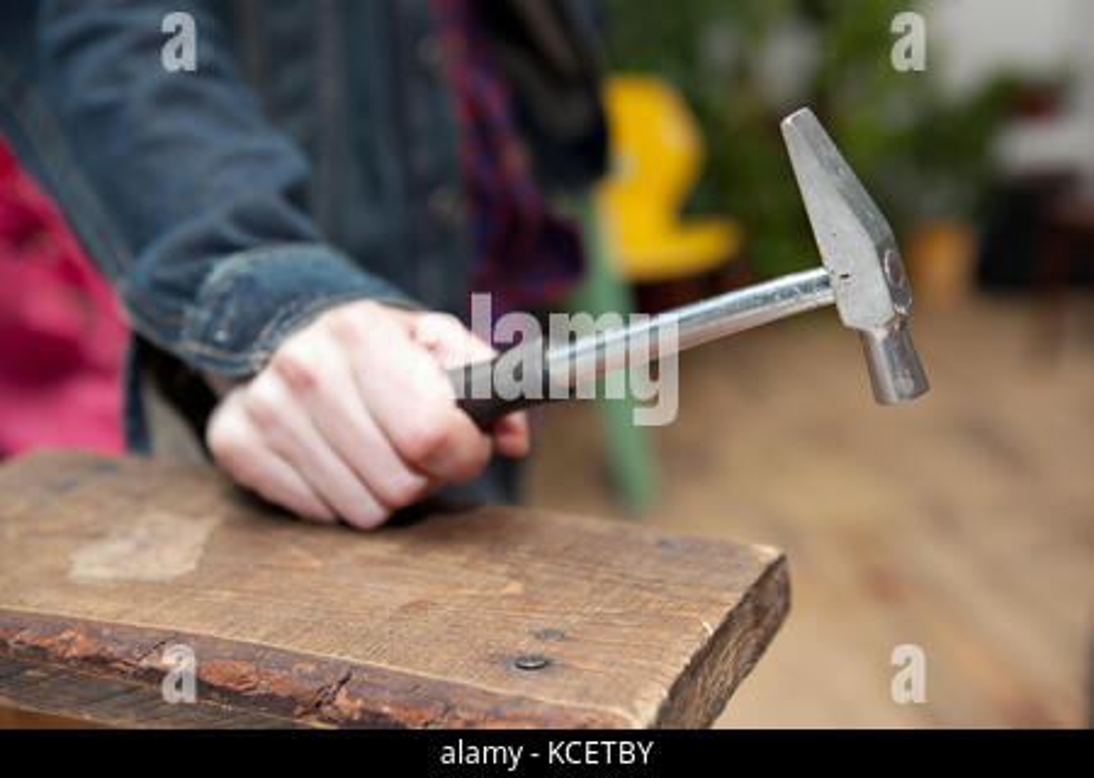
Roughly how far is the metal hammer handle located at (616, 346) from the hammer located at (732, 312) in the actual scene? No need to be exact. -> 4 cm
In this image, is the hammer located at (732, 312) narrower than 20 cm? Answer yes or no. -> yes
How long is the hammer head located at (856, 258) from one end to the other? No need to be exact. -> 10 cm
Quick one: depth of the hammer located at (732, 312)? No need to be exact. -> 63 cm
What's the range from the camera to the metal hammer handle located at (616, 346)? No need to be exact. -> 64 cm
